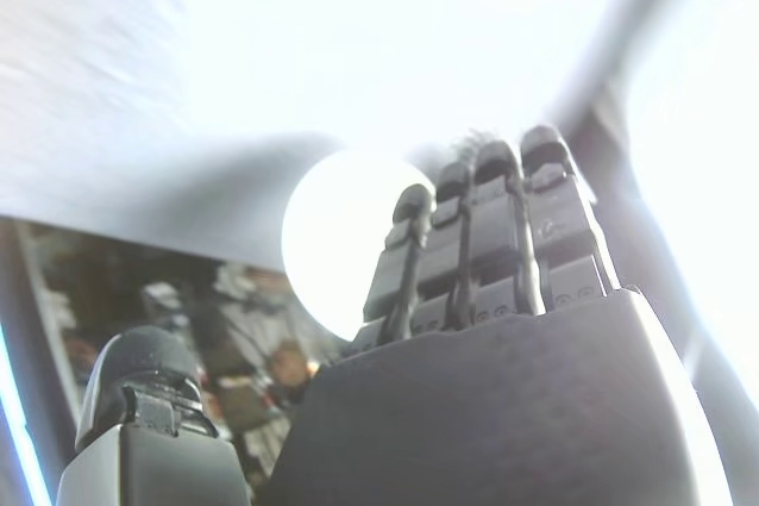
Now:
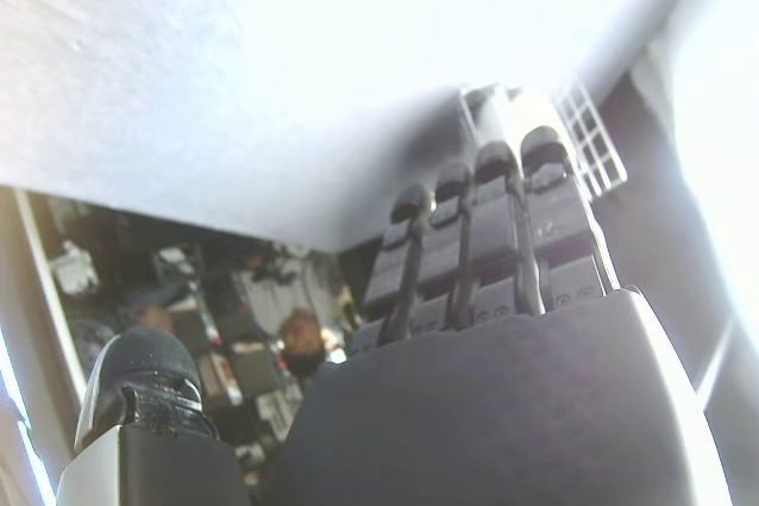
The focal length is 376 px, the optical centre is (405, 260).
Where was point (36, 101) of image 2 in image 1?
[71, 144]
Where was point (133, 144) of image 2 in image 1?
[150, 181]
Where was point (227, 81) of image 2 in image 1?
[239, 124]
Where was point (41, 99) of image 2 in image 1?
[76, 142]
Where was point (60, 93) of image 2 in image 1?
[93, 137]
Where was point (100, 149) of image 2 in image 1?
[120, 185]
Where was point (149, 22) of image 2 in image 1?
[178, 77]
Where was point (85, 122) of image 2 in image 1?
[110, 161]
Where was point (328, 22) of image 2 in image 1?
[328, 74]
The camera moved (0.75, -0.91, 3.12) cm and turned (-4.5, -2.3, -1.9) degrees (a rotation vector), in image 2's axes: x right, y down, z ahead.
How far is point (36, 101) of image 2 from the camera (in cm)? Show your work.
Match in image 1: (71, 144)
Lens distortion: too large to triangulate
Estimated depth ≈ 19.9 cm
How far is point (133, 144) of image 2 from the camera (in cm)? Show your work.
Match in image 1: (150, 181)
Lens distortion: too large to triangulate
Estimated depth ≈ 26.9 cm
